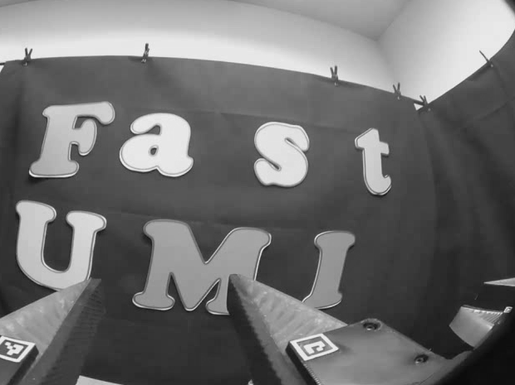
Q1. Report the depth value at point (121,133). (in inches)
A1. 21.1 inches

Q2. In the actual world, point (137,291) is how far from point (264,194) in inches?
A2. 14.6 inches

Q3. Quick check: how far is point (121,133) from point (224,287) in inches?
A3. 18.0 inches

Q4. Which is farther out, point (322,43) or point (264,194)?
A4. point (322,43)

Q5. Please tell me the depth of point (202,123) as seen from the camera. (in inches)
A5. 22.6 inches

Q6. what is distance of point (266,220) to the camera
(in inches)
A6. 21.1 inches

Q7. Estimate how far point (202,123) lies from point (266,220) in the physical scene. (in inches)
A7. 11.1 inches

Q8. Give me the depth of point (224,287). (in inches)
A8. 20.6 inches

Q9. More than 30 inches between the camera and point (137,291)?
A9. no

